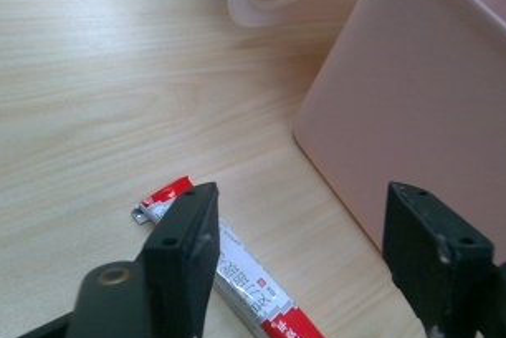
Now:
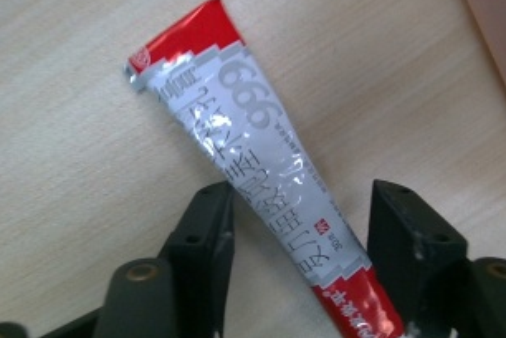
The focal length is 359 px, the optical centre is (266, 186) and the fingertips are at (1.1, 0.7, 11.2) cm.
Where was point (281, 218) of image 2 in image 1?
[236, 277]
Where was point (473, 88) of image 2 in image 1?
[345, 226]
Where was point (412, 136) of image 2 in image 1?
[316, 248]
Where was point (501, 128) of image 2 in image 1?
[367, 248]
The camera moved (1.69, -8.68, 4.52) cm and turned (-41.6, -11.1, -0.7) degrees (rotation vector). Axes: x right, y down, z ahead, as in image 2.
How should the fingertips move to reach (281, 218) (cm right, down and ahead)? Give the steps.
Match in image 1: (236, 277)
Lens distortion: small
Corrected for the turn = (236, 277) rotated by (41.6, 11.1, 0.7) degrees = (310, -1)
Shift in y = -1 − 218 = -219 px
Pixels from centre = -1 − 186 = -187 px
Depth = (focal length × move down − pixels from centre × move ahead) ÷ shift = (359 × (-8.68) − (-187) × 4.52) ÷ (-219) = (-3116.12 − (-845.24)) ÷ (-219) = -2270.88 ÷ (-219) = 10.4 cm
Right of the camera = (x − centre x) × depth ÷ focal length = (281 − 266) × 10.4 ÷ 359 = 0.4 cm
Down from the camera = (y − centre y) × depth ÷ focal length = (218 − 186) × 10.4 ÷ 359 = 0.9 cm
Offset = (right, down, depth) − fingertips = (0.4, 0.9, 10.4) − (1.1, 0.7, 11.2) = (-0.7, 0.2, -0.8) cm
Would closing now pinch that exact spot? yes
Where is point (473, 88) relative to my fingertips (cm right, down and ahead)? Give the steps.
Match in image 1: (345, 226)
Lens distortion: small
Corrected for the turn = (345, 226) rotated by (41.6, 11.1, 0.7) degrees = (455, -75)
Shift in y = -75 − 88 = -163 px
Pixels from centre = -75 − 186 = -261 px
Depth = (focal length × move down − pixels from centre × move ahead) ÷ shift = (359 × (-8.68) − (-261) × 4.52) ÷ (-163) = (-3116.12 − (-1179.72)) ÷ (-163) = -1936.4 ÷ (-163) = 11.9 cm
Right of the camera = (x − centre x) × depth ÷ focal length = (473 − 266) × 11.9 ÷ 359 = 6.9 cm
Down from the camera = (y − centre y) × depth ÷ focal length = (88 − 186) × 11.9 ÷ 359 = -3.2 cm
Offset = (right, down, depth) − fingertips = (6.9, -3.2, 11.9) − (1.1, 0.7, 11.2) = (5.8, -3.9, 0.7) cm
Would closing now pinch that exact spot? no
